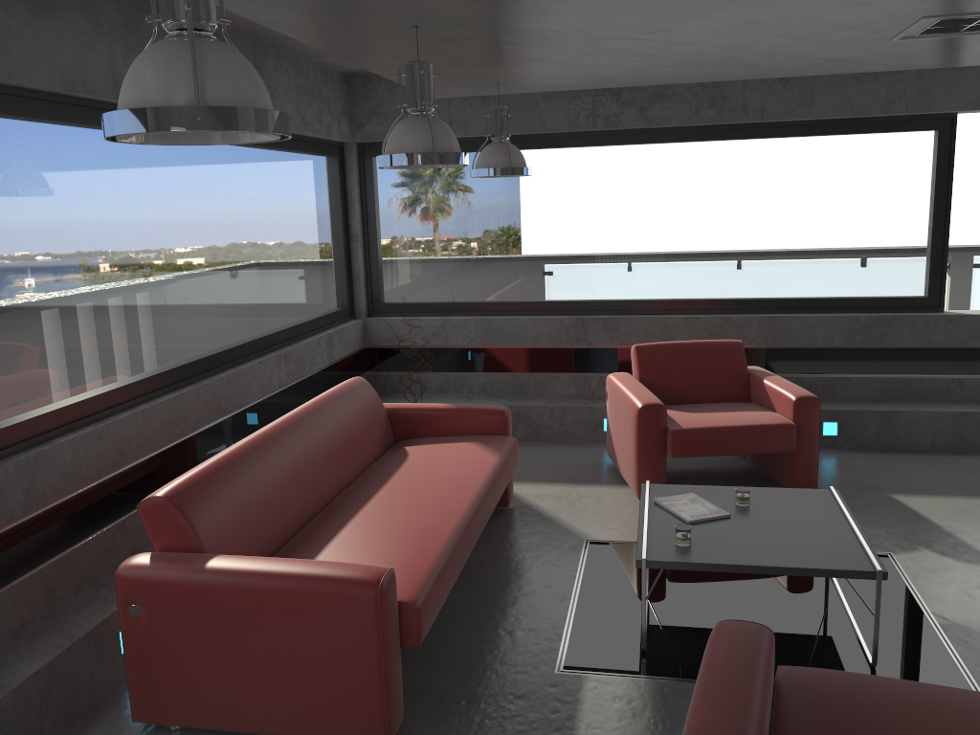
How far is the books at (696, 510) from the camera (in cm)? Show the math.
Edges: (654, 499), (730, 515)
True span: about 37.6 cm
Span in pixels = sqrt((730 - 654)^2 + (515 - 499)^2) = 78 px
Focal length: about 850 px
Depth = focal length * true span / span in pixels = 850 * 37.6 / 78 = 409.7 cm
